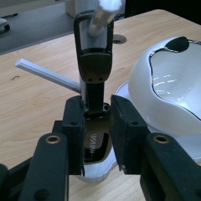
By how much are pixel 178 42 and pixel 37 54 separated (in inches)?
11.84

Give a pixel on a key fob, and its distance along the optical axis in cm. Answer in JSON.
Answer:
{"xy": [93, 84], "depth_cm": 9.9}

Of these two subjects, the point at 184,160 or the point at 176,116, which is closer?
the point at 184,160

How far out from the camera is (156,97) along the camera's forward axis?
0.702 feet

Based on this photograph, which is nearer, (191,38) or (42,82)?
(42,82)

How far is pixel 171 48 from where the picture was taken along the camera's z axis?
0.766 feet

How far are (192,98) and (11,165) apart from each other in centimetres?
28.5

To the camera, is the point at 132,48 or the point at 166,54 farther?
the point at 132,48

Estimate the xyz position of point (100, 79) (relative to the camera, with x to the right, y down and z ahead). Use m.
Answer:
(0.000, -0.011, 0.096)

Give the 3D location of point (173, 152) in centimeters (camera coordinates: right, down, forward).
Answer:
(2.4, 1.8, 6.4)

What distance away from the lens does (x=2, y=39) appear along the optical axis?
1604 millimetres

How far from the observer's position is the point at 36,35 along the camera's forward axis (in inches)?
66.03

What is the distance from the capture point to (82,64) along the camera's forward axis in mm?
89

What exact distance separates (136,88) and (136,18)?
406mm

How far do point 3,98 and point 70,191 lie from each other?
0.202m

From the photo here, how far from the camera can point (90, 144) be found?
0.544 ft

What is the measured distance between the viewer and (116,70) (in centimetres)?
38.6

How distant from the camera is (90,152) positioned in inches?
6.92
